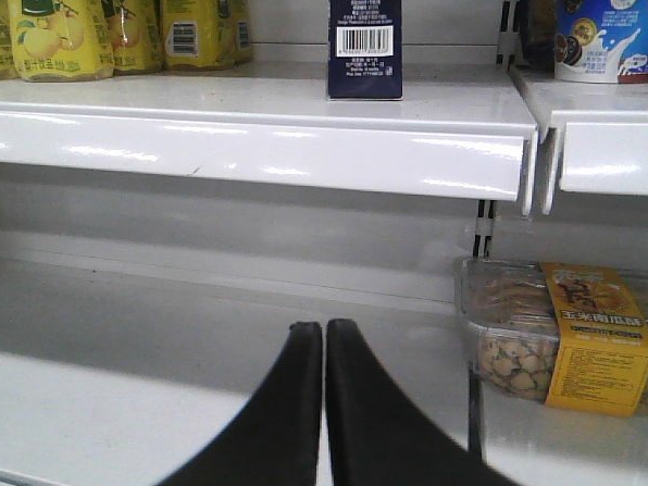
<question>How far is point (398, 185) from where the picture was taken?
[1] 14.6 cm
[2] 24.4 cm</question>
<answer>2</answer>
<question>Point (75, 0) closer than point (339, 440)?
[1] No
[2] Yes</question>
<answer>1</answer>
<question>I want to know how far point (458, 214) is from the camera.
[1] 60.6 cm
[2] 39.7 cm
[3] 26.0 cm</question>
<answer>1</answer>
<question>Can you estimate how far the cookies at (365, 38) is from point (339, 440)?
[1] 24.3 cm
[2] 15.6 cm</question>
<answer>1</answer>
